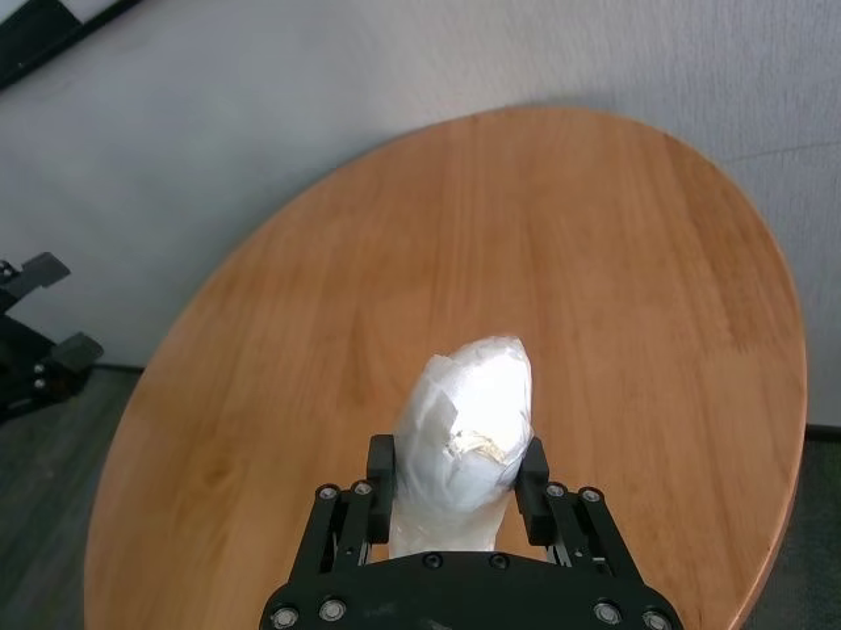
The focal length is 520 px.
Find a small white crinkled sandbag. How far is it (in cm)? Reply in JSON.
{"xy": [463, 433], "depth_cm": 13.5}
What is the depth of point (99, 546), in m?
0.441
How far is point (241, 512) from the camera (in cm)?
38.6
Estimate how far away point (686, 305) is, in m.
0.312
